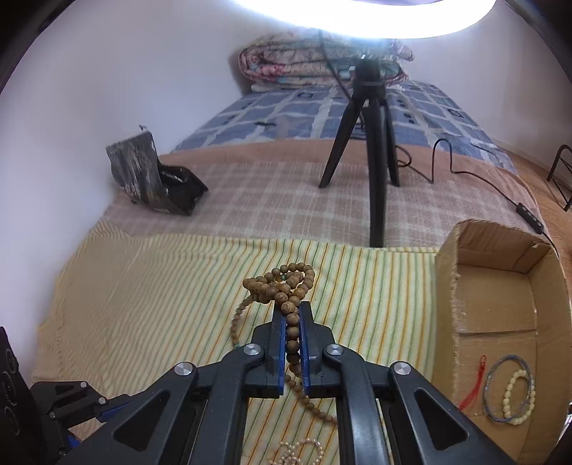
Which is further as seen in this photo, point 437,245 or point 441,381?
point 437,245

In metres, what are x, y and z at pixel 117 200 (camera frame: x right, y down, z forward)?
(-0.429, -0.121, 0.422)

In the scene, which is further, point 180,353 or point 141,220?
point 141,220

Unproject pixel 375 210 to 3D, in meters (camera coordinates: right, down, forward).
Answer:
(0.091, -0.040, 0.215)

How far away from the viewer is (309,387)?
0.064m

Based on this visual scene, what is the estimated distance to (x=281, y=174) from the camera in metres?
0.341

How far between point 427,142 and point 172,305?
0.562m

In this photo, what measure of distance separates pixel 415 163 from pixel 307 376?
374mm

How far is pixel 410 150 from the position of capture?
33.7cm

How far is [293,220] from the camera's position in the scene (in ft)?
0.901

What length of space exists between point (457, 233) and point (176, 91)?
818mm

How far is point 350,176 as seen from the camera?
1.026 feet

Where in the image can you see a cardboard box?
(501, 286)

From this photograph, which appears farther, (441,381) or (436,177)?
(436,177)

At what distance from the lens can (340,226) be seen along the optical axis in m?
0.258

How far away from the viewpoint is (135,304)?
235mm

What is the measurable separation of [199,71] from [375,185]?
32.70 inches

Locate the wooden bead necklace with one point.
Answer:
(286, 286)

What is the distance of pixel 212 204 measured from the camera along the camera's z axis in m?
0.328
